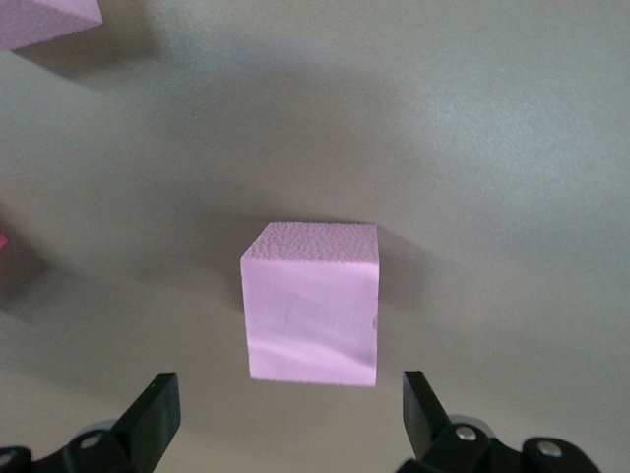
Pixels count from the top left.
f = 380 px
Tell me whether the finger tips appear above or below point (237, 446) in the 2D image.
Above.
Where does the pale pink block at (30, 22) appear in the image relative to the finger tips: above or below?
Above.
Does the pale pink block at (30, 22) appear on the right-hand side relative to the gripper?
Nope.
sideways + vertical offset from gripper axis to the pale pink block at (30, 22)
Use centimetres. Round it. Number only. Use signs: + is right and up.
[-12, 16]
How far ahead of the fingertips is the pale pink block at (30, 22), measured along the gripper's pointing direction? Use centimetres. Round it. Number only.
3
